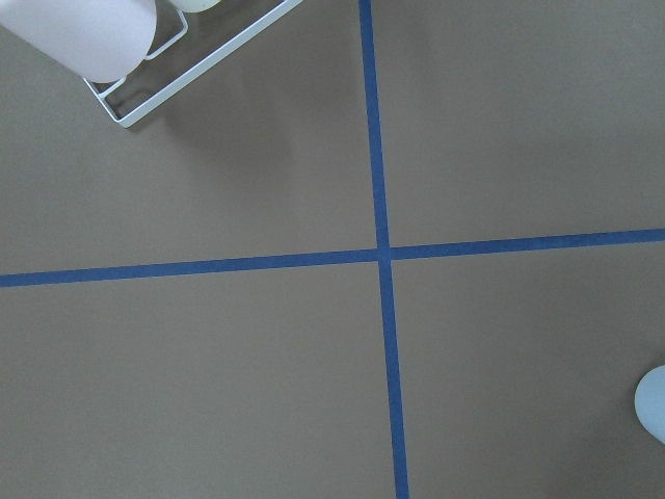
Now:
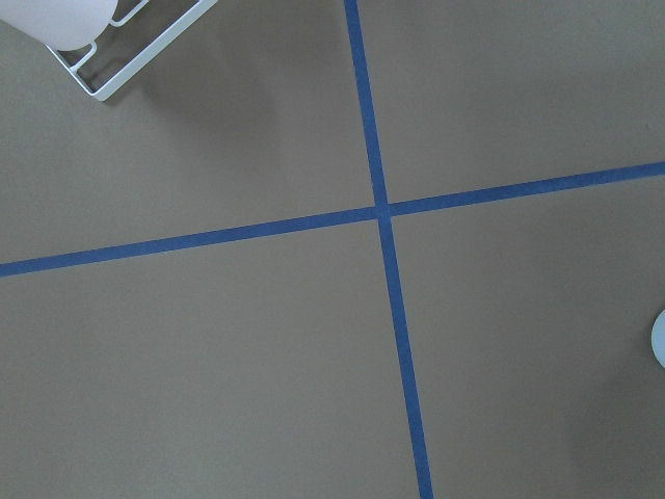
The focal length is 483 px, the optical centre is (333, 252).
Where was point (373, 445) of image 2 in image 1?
[357, 482]
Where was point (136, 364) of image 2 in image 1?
[133, 383]
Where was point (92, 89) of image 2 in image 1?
[118, 116]
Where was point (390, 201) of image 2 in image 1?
[391, 245]
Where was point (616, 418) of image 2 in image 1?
[596, 475]
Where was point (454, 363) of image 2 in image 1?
[442, 407]
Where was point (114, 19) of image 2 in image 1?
[147, 54]
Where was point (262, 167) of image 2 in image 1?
[272, 203]
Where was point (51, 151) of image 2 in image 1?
[72, 170]
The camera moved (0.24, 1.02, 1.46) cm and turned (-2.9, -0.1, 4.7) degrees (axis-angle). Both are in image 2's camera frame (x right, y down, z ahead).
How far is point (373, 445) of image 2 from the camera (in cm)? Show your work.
In image 1: (357, 482)
Lens distortion: small
Without the rotation = (357, 482) rotated by (2.9, 0.1, -4.7) degrees = (375, 450)
Parallax in y = 450 − 445 = 5 px, too small to triangulate
Depth ≈ 36.9 cm
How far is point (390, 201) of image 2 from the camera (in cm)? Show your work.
In image 1: (391, 245)
Lens distortion: small
Without the rotation = (391, 245) rotated by (2.9, 0.1, -4.7) degrees = (390, 216)
Parallax in y = 216 − 201 = 15 px
Pixels from centre = 216 − 252 = -36 px
Depth = (focal length × move down − pixels from centre × move ahead) ÷ parallax = (483 × 1.02 − (-36) × 1.46) ÷ 15 = (492.66 − (-52.56)) ÷ 15 = 545.22 ÷ 15 = 36.3 cm
